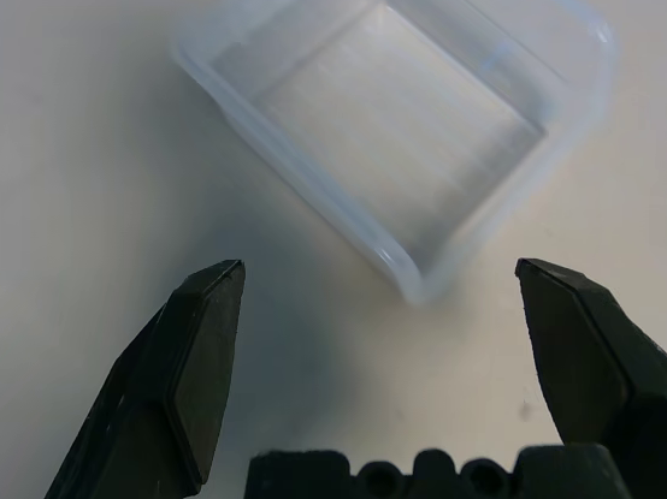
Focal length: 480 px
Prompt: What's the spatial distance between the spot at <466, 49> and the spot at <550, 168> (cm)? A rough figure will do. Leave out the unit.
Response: 6

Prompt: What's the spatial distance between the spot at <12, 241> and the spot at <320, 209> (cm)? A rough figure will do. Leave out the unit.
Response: 11

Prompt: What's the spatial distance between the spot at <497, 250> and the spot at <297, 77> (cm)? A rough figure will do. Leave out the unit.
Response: 10

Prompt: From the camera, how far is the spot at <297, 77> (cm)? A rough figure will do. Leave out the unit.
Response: 18

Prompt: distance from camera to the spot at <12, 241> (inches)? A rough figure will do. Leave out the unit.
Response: 7

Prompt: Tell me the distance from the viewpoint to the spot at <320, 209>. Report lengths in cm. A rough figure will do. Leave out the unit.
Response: 17

